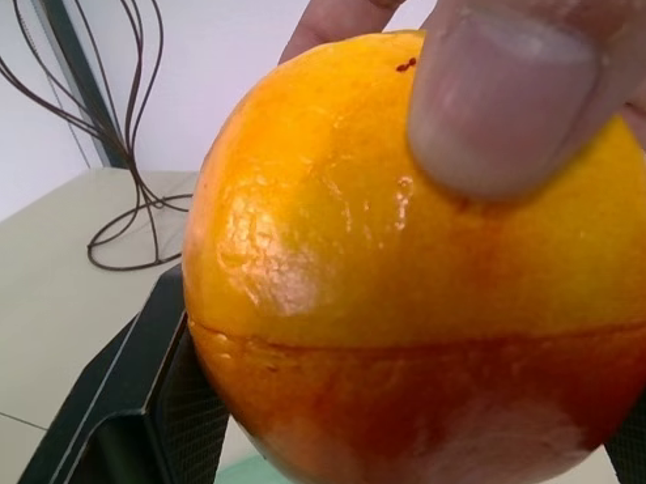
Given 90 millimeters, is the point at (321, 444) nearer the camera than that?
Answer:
yes
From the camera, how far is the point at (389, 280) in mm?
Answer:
I'd estimate 54 millimeters.
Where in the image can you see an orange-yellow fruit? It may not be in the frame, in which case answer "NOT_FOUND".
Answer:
(426, 272)
